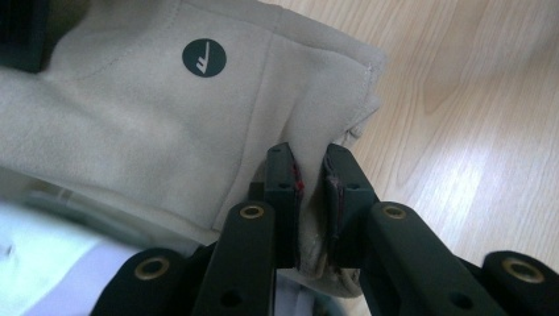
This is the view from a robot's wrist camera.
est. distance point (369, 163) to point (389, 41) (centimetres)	10.3
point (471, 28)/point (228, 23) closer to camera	point (228, 23)
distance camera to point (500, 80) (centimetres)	20.7
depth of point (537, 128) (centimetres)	19.5
